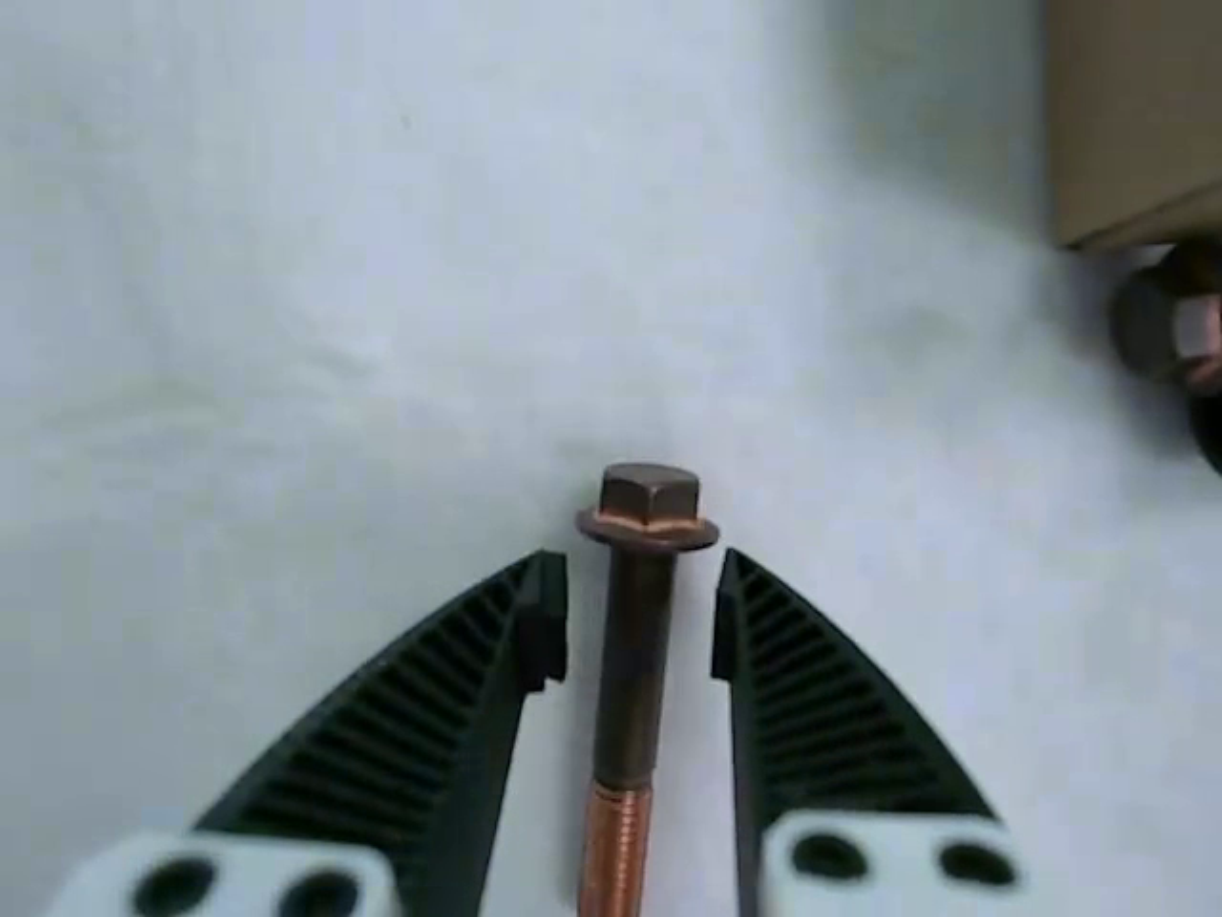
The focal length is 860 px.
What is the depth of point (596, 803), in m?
0.139
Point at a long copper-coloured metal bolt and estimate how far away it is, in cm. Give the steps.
Location: (631, 726)
Edge pixels: (648, 465), (648, 843)
Span in pixels = 843 - 465 = 378 px
True span ≈ 6.2 cm
Depth = focal length * true span / span in pixels = 860 * 6.2 / 378 = 14.1 cm
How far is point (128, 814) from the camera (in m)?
0.152
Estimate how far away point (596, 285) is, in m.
0.141
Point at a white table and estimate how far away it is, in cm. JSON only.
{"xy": [289, 287], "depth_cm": 14.5}
